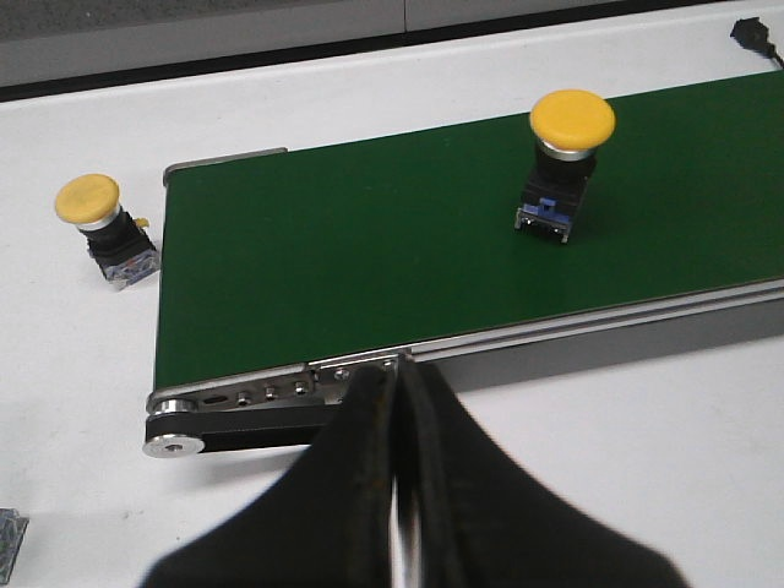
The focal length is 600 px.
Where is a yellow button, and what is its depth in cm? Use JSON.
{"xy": [570, 119], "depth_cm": 27.8}
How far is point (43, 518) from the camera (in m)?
0.33
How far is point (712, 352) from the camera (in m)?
0.37
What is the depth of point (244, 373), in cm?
30.0
